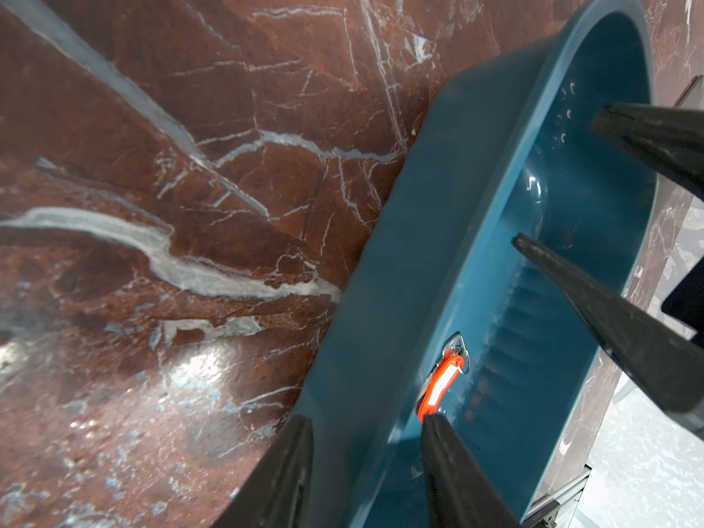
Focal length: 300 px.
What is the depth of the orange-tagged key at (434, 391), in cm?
19.1
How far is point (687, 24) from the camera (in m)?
0.321
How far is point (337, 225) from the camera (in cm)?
13.1
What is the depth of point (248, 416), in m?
0.128
